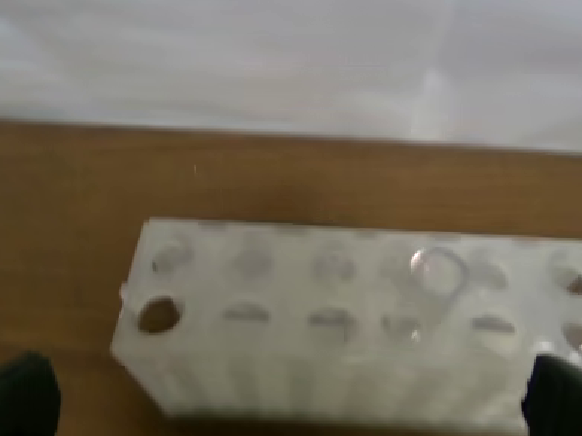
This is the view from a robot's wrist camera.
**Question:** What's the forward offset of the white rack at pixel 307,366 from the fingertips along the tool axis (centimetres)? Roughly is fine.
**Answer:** Roughly 6cm

